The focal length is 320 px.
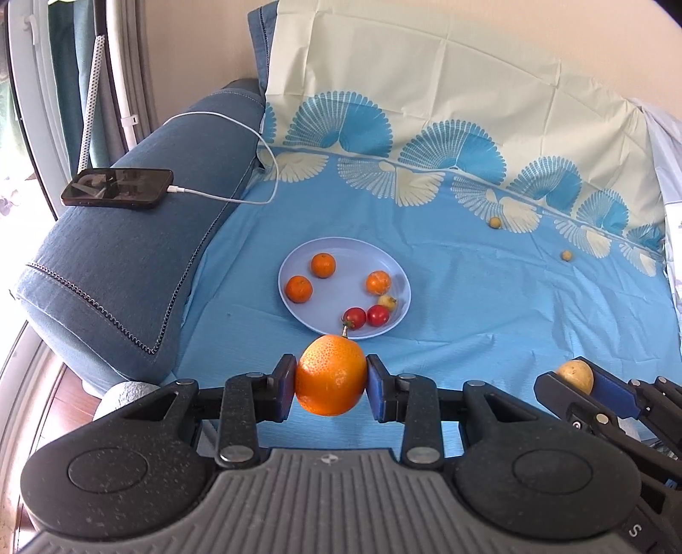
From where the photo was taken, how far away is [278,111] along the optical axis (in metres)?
0.644

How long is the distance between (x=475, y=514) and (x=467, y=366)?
40.0cm

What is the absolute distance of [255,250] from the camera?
51.1 cm

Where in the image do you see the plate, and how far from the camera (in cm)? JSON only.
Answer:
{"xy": [341, 256], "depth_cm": 51.3}

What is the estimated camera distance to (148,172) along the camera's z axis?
35.4cm

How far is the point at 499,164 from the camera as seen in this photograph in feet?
2.157

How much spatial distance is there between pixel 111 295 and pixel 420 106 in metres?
0.708

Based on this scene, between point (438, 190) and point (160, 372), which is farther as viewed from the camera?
point (438, 190)

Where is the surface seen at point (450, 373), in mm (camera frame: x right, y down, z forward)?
(159, 117, 394)

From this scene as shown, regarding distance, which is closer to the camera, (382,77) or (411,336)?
(411,336)

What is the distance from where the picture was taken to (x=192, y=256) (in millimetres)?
434

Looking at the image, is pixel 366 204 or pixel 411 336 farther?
pixel 366 204

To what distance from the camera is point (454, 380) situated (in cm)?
38.8

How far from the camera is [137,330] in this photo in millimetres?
298

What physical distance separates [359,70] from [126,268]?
0.623m

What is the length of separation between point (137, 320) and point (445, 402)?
0.325m

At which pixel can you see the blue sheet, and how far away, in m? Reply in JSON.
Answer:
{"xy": [490, 298], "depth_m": 0.497}

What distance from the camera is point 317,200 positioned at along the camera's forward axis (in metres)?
0.624

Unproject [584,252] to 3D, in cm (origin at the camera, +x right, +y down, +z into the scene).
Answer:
(65.4, -8.7, 62.8)

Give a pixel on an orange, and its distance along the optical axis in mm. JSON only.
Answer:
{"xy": [330, 375], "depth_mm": 126}
